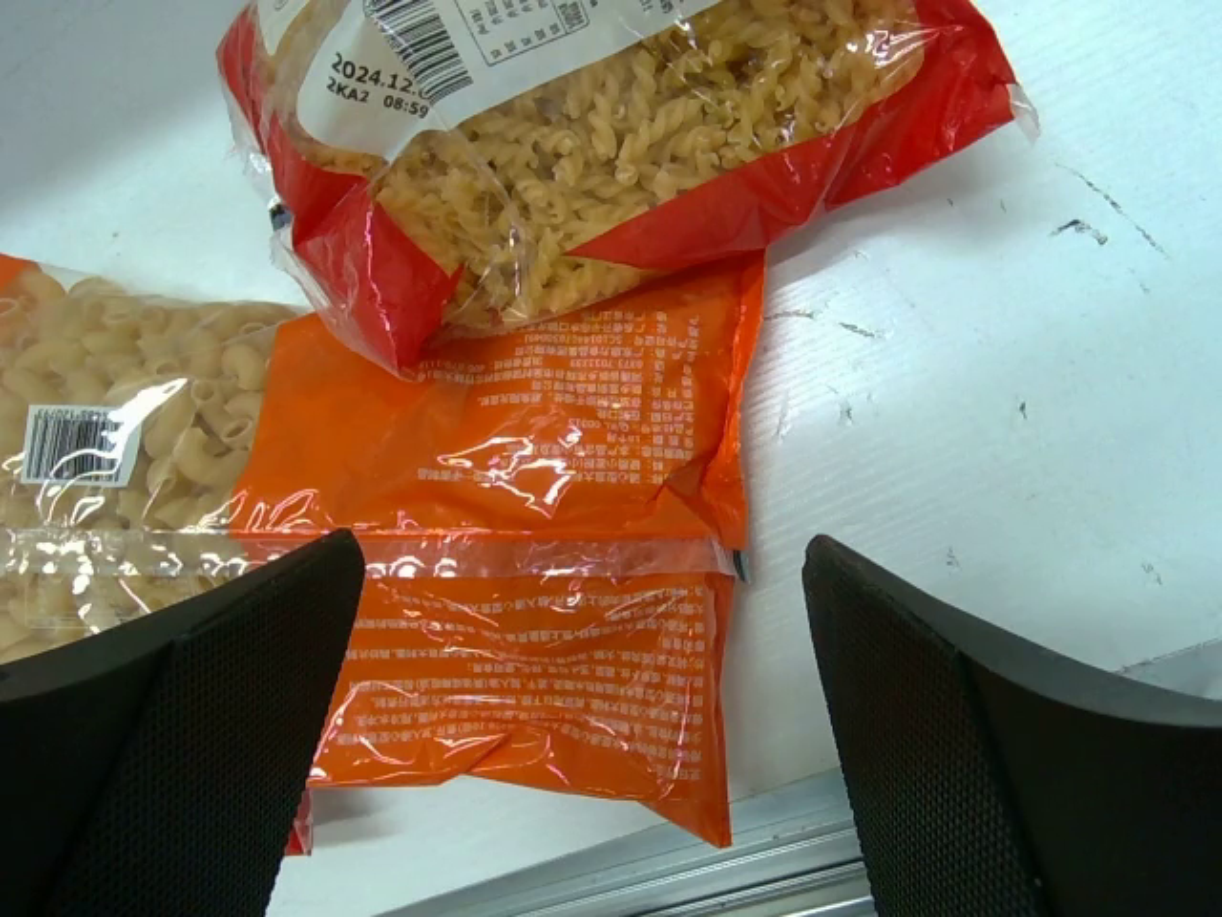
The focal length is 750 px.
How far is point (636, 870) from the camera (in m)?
0.264
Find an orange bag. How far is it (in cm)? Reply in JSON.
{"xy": [541, 495], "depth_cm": 21.8}
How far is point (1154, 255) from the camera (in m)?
0.214
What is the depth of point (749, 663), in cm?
24.9
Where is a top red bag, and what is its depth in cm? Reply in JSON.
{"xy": [489, 163], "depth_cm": 20.5}
